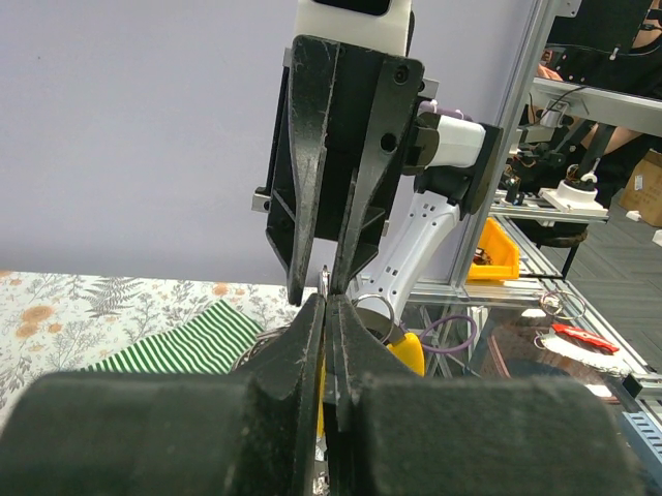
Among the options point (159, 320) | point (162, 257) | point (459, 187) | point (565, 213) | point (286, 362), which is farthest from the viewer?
point (565, 213)

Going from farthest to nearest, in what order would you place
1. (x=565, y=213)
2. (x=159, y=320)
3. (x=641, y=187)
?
(x=641, y=187) > (x=565, y=213) > (x=159, y=320)

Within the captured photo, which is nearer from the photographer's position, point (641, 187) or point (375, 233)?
point (375, 233)

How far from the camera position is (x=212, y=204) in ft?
2.539

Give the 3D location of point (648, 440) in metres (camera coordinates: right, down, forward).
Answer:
(0.459, 0.274, 0.581)

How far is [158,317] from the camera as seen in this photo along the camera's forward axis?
696 mm

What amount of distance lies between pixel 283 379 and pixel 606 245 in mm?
3823

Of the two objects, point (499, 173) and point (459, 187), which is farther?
point (499, 173)

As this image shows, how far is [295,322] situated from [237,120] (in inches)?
25.96

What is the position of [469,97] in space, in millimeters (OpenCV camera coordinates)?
(238, -274, 702)

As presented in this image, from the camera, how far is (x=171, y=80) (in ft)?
2.166

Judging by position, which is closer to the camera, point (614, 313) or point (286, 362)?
point (286, 362)

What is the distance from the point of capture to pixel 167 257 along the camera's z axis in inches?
32.45

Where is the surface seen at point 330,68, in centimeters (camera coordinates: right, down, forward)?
(-0.1, -8.4, 18.2)

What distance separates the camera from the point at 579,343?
75.1 cm

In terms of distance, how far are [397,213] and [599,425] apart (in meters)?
0.787

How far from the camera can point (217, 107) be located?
27.05 inches

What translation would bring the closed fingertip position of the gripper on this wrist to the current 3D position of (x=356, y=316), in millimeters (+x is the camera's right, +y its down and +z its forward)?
(10, 0, -33)

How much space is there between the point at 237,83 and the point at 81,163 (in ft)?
1.061

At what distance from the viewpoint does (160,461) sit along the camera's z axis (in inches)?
1.16

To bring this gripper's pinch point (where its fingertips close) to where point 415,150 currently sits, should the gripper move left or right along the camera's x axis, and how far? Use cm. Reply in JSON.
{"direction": "right", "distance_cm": 7.0}

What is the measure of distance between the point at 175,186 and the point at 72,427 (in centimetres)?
78.4

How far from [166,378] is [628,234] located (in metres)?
4.280

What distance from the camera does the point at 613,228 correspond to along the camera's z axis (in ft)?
11.511

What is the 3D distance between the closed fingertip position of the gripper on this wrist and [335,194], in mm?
76

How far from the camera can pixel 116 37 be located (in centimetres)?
62.5

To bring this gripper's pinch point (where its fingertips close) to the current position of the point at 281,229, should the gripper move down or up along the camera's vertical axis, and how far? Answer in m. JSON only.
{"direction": "up", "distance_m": 0.031}
